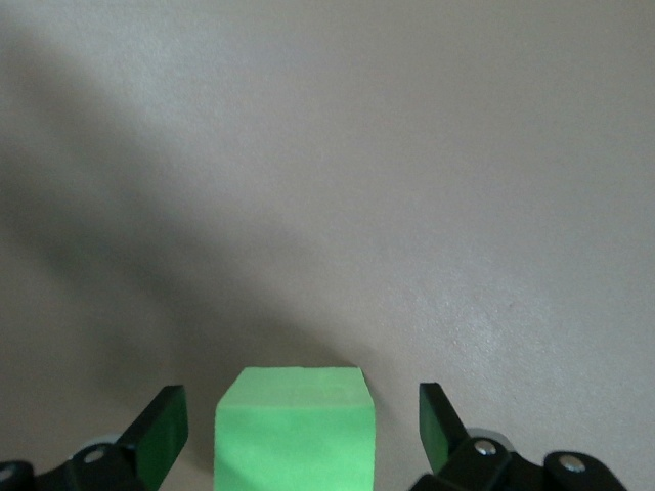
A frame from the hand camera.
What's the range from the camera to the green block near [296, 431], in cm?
14.5 centimeters, roughly.
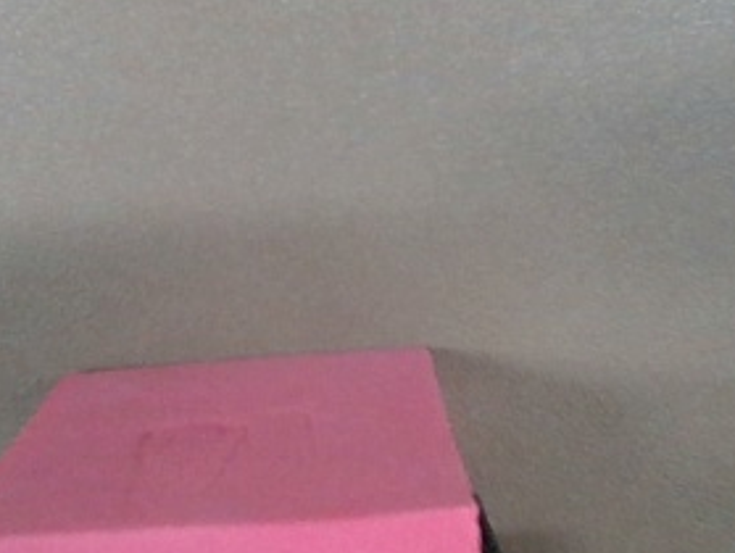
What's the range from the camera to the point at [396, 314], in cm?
16.5 centimeters, roughly.
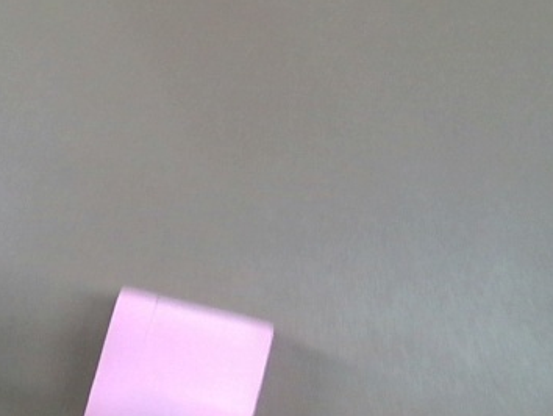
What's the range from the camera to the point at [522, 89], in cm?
32.5 centimeters, roughly.
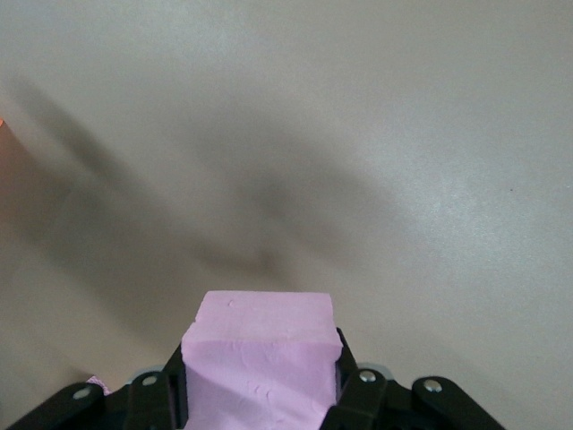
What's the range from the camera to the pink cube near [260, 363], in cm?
12.6 centimeters, roughly.
